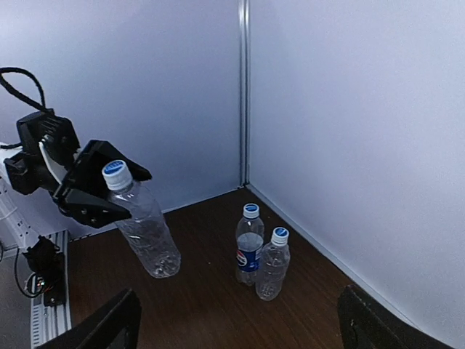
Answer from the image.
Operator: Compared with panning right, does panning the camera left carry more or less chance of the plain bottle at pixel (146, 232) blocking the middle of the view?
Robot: More.
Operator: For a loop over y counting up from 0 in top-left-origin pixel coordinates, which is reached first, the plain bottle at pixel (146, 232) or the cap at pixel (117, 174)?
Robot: The cap.
